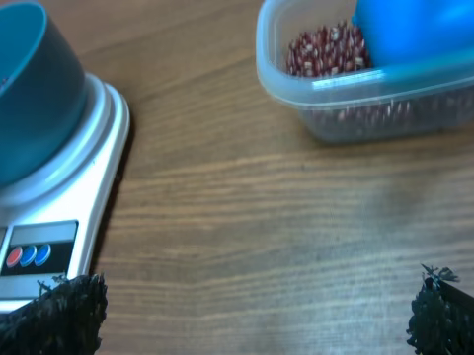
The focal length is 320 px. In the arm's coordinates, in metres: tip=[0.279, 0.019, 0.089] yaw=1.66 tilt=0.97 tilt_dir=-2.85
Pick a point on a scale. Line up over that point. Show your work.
Scale: pixel (24, 228)
Spot straight below the gripper: (312, 322)
Offset right in the image ≈ -0.220 m
Offset up in the image ≈ 0.069 m
Image right, in the arm's axes = (cos(yaw), sin(yaw)) = (cos(1.66), sin(1.66)) = (-0.089, 0.996)
Image up, in the arm's axes = (-sin(yaw), cos(yaw)) = (-0.996, -0.089)
Move = offset right × image right + offset up × image up = -0.220 × (-0.089, 0.996) + 0.069 × (-0.996, -0.089) = (-0.049, -0.225) m
Goal = tip + move = (0.279, 0.019) + (-0.049, -0.225) = (0.230, -0.206) m
Distance to move = √((-0.049)² + (-0.225)²) = 0.230 m
Already lined up (within 0.02 m)? 0.230 ≥ 0.02, so no
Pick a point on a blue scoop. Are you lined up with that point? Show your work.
Blue scoop: pixel (415, 30)
Spot straight below the gripper: (312, 322)
Offset right in the image ≈ 0.069 m
Offset up in the image ≈ 0.115 m
Image right, in the arm's axes = (cos(yaw), sin(yaw)) = (cos(1.66), sin(1.66)) = (-0.089, 0.996)
Image up, in the arm's axes = (-sin(yaw), cos(yaw)) = (-0.996, -0.089)
Move = offset right × image right + offset up × image up = 0.069 × (-0.089, 0.996) + 0.115 × (-0.996, -0.089) = (-0.121, 0.058) m
Goal = tip + move = (0.279, 0.019) + (-0.121, 0.058) = (0.158, 0.077) m
Distance to move = √((-0.121)² + 0.058²) = 0.134 m
Lined up (within 0.02 m)? 0.134 ≥ 0.02, so no
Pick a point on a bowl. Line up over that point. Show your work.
Bowl: pixel (11, 47)
Spot straight below the gripper: (312, 322)
Offset right in the image ≈ -0.258 m
Offset up in the image ≈ 0.235 m
Image right, in the arm's axes = (cos(yaw), sin(yaw)) = (cos(1.66), sin(1.66)) = (-0.089, 0.996)
Image up, in the arm's axes = (-sin(yaw), cos(yaw)) = (-0.996, -0.089)
Move = offset right × image right + offset up × image up = -0.258 × (-0.089, 0.996) + 0.235 × (-0.996, -0.089) = (-0.211, -0.278) m
Goal = tip + move = (0.279, 0.019) + (-0.211, -0.278) = (0.068, -0.259) m
Distance to move = √((-0.211)² + (-0.278)²) = 0.349 m
Already lined up (within 0.02 m)? 0.349 ≥ 0.02, so no
